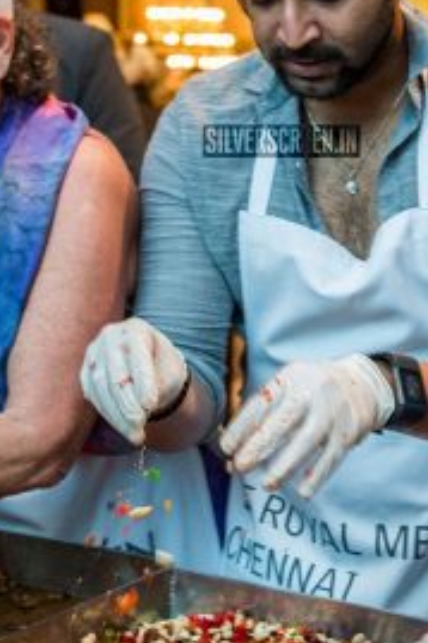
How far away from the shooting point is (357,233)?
1868 millimetres

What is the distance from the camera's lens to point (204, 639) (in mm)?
1598

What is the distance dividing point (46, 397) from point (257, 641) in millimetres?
422

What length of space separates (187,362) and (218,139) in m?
0.30

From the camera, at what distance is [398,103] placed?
1.85 m

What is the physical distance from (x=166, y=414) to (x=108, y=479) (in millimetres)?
344

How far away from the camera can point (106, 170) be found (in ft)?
6.34

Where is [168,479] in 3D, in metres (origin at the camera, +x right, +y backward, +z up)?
(-0.06, -2.09, -0.22)

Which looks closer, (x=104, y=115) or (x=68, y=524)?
(x=68, y=524)

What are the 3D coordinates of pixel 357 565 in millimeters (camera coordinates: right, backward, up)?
(179, -1848, -302)

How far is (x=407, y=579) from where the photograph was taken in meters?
1.83

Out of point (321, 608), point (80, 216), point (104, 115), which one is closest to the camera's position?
point (321, 608)

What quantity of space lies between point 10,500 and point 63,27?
1450mm

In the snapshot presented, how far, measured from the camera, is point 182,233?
191 cm

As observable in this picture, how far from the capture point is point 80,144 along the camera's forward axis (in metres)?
1.95

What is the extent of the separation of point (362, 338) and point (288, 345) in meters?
0.10

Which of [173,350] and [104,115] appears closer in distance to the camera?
[173,350]

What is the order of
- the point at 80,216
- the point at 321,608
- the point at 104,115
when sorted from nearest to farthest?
1. the point at 321,608
2. the point at 80,216
3. the point at 104,115

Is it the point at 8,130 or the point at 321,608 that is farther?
the point at 8,130

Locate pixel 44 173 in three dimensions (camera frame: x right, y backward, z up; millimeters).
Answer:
(-220, -1898, 192)

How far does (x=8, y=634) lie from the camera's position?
1.56 meters

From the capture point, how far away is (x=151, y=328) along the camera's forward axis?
1678 millimetres

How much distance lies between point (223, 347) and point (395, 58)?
0.44 m
